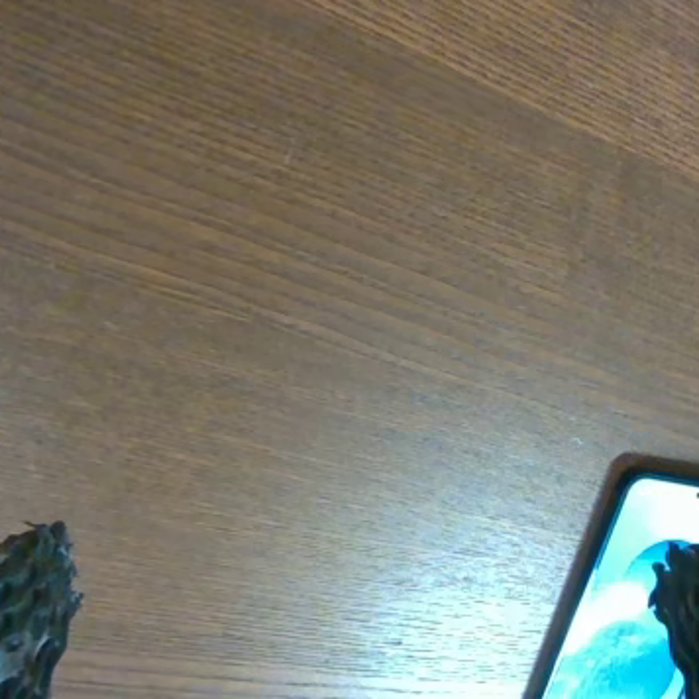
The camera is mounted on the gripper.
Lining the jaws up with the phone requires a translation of 4.3 inches right and 7.6 inches down.
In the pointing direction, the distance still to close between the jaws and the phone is 5.3 inches.
